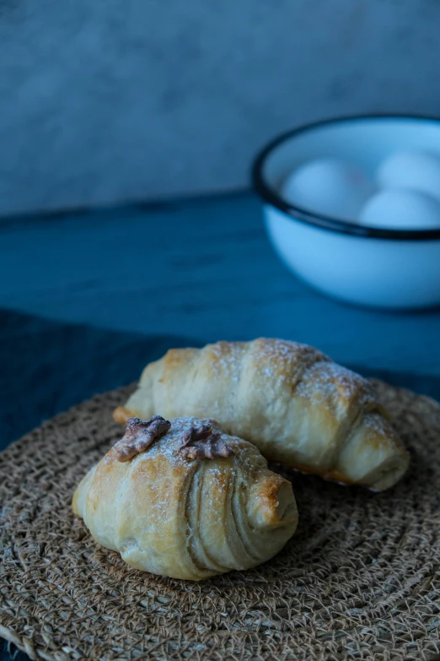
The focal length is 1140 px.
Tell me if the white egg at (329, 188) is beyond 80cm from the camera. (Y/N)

N.

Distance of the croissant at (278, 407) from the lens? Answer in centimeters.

Approximately 44.1cm.

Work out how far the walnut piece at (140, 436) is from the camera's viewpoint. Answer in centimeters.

The depth is 41.2cm.

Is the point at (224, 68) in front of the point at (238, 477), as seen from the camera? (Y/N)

N.

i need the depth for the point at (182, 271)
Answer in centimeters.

Close to 64.8cm.

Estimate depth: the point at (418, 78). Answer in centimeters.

Depth: 70.6cm.

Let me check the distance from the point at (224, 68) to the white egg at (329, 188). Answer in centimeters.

Roughly 13.7cm in a straight line.

